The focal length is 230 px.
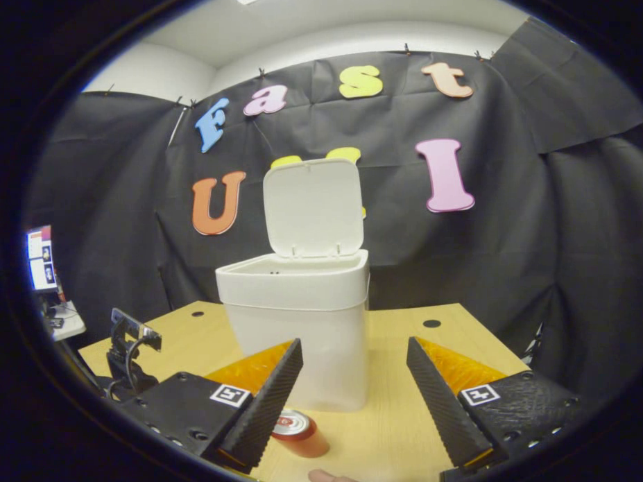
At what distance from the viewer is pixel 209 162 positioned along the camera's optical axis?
927 mm

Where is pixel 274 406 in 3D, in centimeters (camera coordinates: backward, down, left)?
(-7.9, 9.2, 2.8)

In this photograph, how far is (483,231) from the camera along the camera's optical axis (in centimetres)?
59.8

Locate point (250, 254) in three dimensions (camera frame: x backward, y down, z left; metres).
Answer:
(-0.854, 0.060, 0.283)

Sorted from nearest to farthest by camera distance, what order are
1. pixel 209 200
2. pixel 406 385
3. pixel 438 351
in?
1. pixel 438 351
2. pixel 406 385
3. pixel 209 200

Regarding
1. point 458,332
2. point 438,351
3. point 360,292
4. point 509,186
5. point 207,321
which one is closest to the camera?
point 438,351

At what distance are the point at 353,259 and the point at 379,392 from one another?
0.299 m

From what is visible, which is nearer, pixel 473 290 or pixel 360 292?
pixel 360 292

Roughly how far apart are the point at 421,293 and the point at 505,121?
84.5 cm

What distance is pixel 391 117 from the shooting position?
2.292 ft

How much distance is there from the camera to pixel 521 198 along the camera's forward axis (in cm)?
52.8

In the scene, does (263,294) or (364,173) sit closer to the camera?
(263,294)

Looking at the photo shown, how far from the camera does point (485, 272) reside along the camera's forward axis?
60.6 centimetres

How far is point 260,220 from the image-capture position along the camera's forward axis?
843mm

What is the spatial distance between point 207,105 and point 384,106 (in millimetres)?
1025

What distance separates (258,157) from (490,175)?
0.899m

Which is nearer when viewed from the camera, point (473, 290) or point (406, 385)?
point (406, 385)

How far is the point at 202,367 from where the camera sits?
403mm

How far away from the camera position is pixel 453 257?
0.646m

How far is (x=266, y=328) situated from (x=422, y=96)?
0.983 metres

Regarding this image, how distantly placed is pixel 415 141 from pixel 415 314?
26.93 inches

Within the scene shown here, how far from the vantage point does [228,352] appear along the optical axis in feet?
1.602

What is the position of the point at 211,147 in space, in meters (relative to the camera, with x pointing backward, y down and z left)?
(-0.930, -0.528, 0.574)
